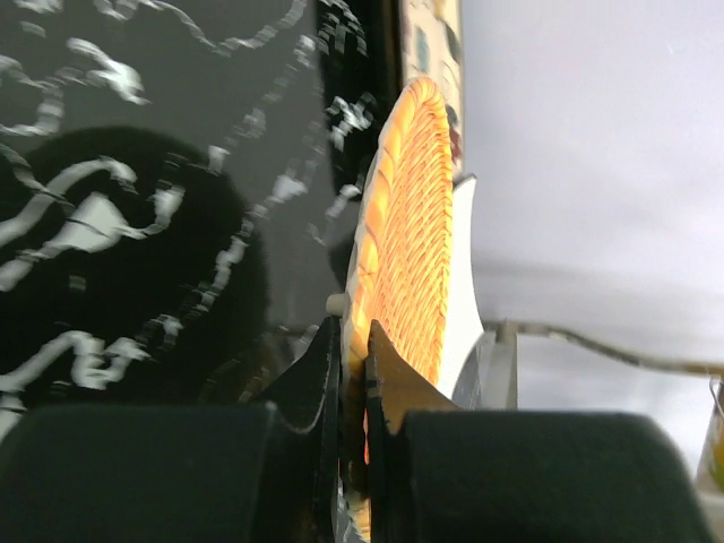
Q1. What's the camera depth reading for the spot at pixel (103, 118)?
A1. Somewhere near 13.5 centimeters.

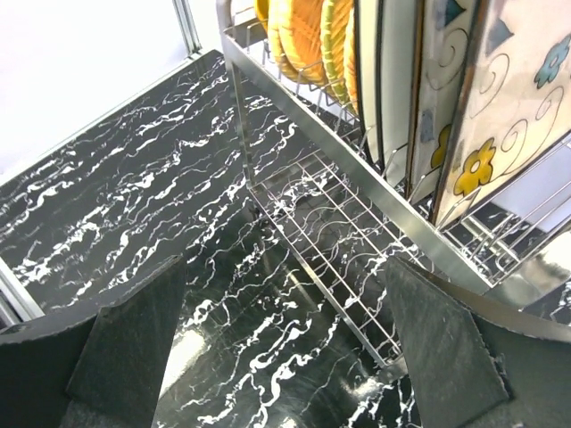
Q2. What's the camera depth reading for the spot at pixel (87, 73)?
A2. Somewhere near 83.8 centimeters.

